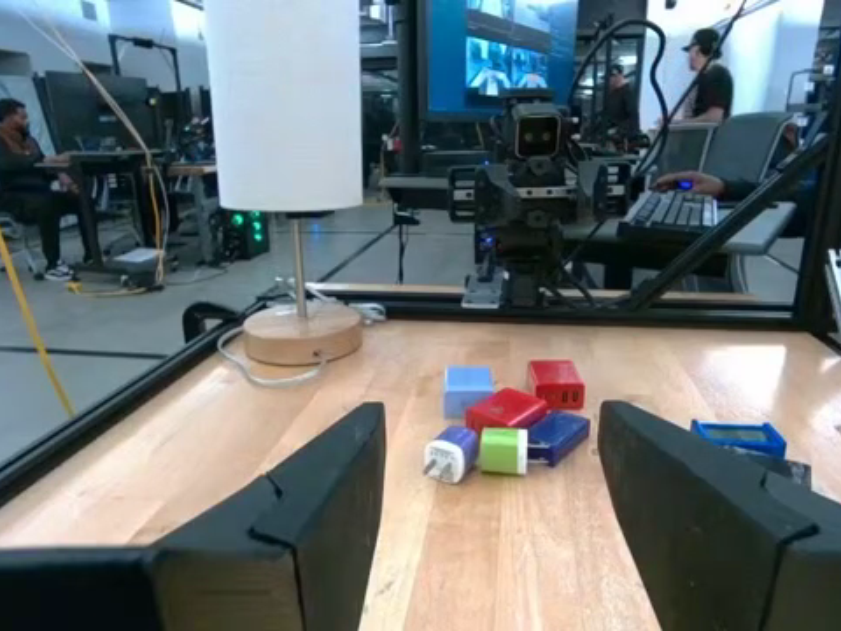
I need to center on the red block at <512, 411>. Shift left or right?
Right.
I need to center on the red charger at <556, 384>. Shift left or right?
Right.
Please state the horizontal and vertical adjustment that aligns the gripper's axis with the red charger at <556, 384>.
Right: 9.4cm and down: 16.9cm.
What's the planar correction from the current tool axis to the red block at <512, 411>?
Right: 5.0cm and down: 17.2cm.
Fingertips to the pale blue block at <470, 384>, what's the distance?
40.4cm.
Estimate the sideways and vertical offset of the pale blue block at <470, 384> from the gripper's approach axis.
Right: 1.8cm and down: 17.3cm.
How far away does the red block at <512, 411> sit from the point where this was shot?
46.5cm.
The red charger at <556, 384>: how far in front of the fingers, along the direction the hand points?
35.8cm.
